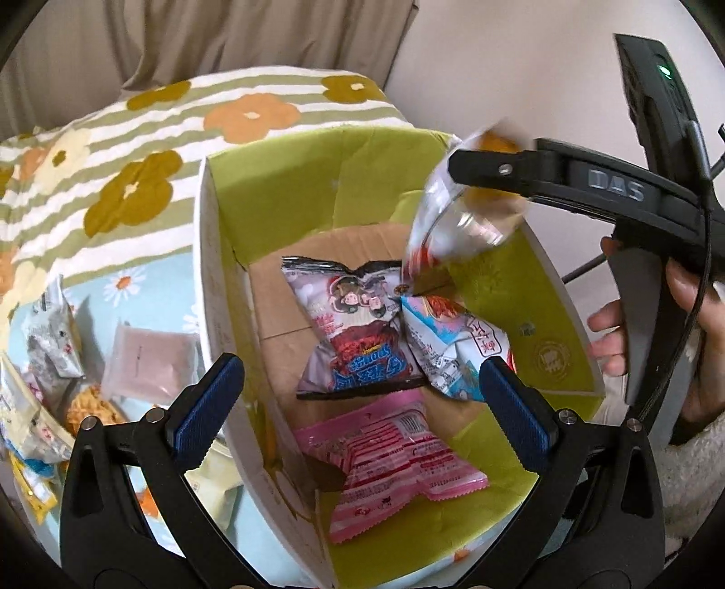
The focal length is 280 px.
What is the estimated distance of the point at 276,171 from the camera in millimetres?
219

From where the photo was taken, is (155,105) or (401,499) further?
(155,105)

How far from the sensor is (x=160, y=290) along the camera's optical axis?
0.24 metres

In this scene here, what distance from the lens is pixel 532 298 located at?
0.22 meters

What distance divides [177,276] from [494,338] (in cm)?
31.2

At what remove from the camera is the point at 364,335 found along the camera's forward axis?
0.19 meters

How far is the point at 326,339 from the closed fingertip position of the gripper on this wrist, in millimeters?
71

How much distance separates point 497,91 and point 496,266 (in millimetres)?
735

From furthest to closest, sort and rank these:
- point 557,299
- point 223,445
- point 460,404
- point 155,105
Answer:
1. point 155,105
2. point 460,404
3. point 557,299
4. point 223,445

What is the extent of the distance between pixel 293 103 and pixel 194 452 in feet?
3.02

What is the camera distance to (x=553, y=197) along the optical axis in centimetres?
8.3

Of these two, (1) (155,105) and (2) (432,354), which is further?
(1) (155,105)

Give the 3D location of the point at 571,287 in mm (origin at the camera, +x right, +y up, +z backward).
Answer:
(579, -24, -613)

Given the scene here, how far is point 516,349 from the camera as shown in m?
0.24

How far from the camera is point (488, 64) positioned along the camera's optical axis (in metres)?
0.61

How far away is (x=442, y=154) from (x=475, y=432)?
0.948ft

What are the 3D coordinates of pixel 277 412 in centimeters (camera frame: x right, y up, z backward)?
(-7.1, -11.3, -20.9)

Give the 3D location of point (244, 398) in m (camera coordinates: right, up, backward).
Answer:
(-0.068, -0.069, -0.140)

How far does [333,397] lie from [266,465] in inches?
4.20

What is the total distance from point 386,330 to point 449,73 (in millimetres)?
1012

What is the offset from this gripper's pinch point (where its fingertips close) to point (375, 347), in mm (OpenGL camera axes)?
(10, -13, -60)

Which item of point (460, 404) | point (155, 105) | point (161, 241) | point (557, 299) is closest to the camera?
point (557, 299)

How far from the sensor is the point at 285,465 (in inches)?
6.34

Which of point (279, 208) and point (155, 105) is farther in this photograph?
point (155, 105)

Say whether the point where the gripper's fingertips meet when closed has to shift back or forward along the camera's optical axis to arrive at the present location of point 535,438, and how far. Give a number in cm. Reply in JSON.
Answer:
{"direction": "back", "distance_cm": 7.1}

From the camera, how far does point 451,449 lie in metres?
0.16

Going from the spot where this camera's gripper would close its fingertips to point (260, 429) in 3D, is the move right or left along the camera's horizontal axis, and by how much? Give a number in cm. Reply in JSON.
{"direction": "left", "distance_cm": 6.1}
